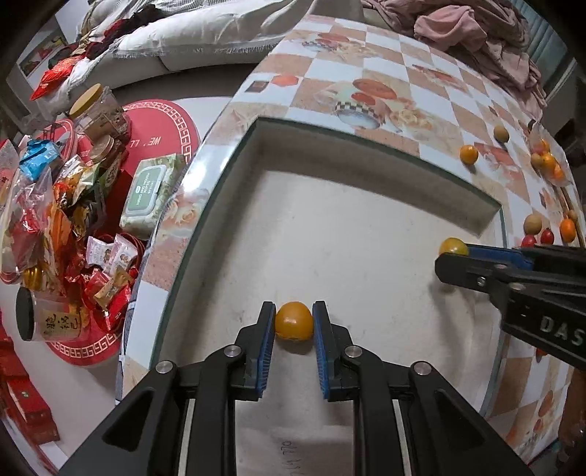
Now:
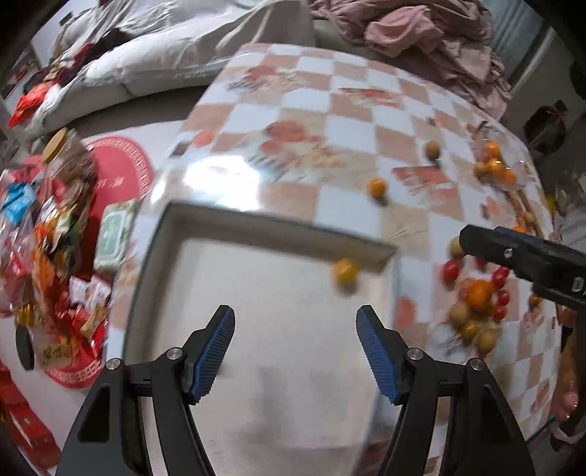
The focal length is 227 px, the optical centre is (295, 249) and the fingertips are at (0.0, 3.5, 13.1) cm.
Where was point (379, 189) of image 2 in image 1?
[472, 156]
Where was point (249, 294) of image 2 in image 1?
[353, 236]
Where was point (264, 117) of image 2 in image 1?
[349, 73]
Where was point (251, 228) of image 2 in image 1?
[351, 166]
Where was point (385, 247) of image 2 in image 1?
[494, 202]
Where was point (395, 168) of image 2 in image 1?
[475, 142]
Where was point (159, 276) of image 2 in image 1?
[228, 212]
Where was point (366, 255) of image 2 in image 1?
[472, 212]
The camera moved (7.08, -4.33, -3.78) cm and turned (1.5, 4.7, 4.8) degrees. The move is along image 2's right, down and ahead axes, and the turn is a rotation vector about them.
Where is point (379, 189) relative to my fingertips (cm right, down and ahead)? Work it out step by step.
Same point in image 1: (472, 156)
Lens distortion: too large to triangulate
Depth by eye ≈ 21.8 cm
Right of the camera ≈ 8.7 cm
Down from the camera ≈ -6.2 cm
From the fingertips = (right, down, depth) - fingertips = (8.7, -6.2, 21.8) - (0.0, 3.5, 13.1) = (8.7, -9.7, 8.7) cm
Is that point where the fingertips would close? no
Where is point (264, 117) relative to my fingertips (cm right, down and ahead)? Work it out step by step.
Same point in image 1: (349, 73)
Lens distortion: too large to triangulate
Depth by eye ≈ 25.8 cm
Right of the camera ≈ -4.0 cm
Down from the camera ≈ -17.3 cm
From the fingertips = (right, down, depth) - fingertips = (-4.0, -17.3, 25.8) - (0.0, 3.5, 13.1) = (-4.0, -20.8, 12.7) cm
Is that point where the fingertips would close? no
